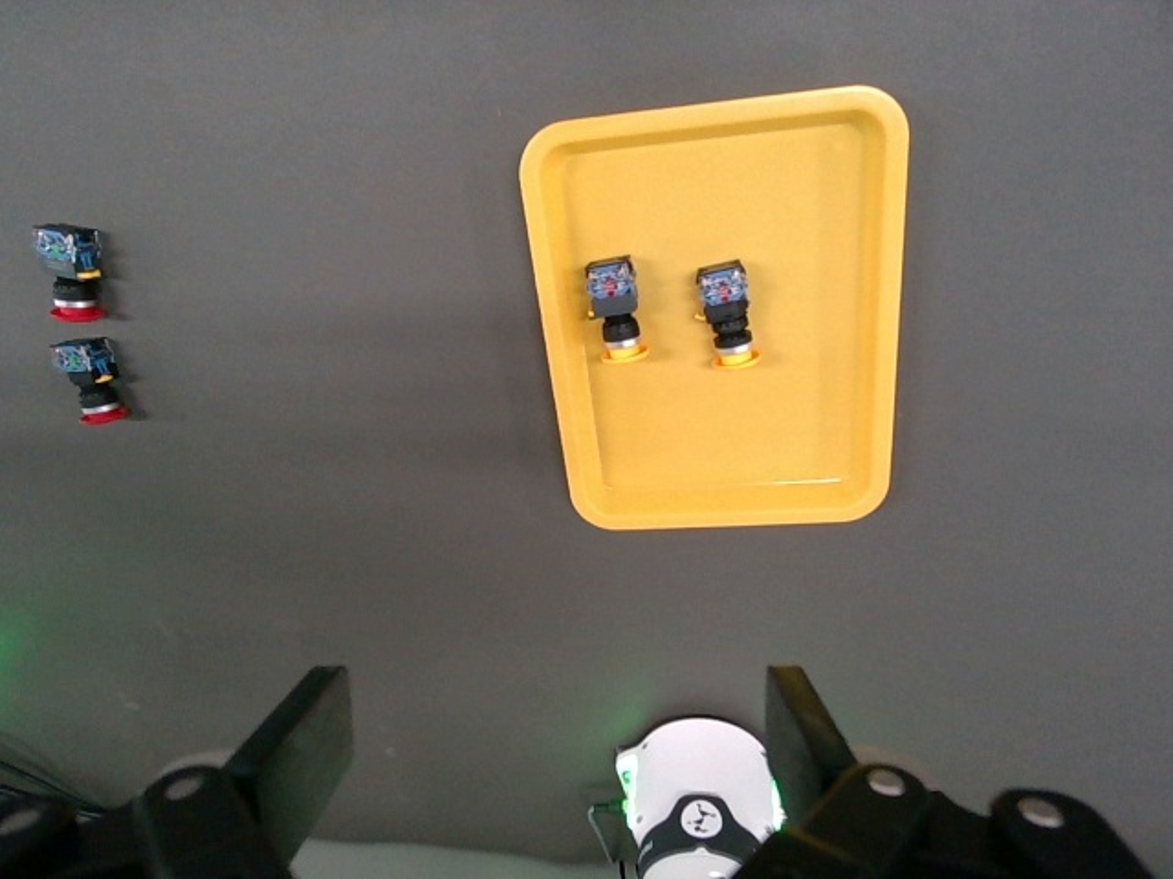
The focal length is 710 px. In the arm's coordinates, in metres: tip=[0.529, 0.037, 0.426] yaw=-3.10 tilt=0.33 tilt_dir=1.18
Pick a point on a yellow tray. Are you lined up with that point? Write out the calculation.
Yellow tray: at (783, 184)
Going straight down, the gripper lands at: (648, 297)
Gap right in the picture: about 0.097 m
Gap up in the picture: about 0.084 m
Picture right, in the arm's axes = (cos(yaw), sin(yaw)) = (cos(-3.10), sin(-3.10)) = (-0.999, -0.042)
Picture up, in the arm's axes = (-sin(yaw), cos(yaw)) = (0.042, -0.999)
Move = gap right * picture right + gap up * picture up = 0.097 * (-0.999, -0.042) + 0.084 * (0.042, -0.999) = (-0.093, -0.088) m
Target = tip + move = (0.529, 0.037) + (-0.093, -0.088) = (0.436, -0.051) m
Length of the move = sqrt((-0.093)^2 + (-0.088)^2) = 0.128 m
Lined up (within 0.02 m)? 0.128 >= 0.02, so no
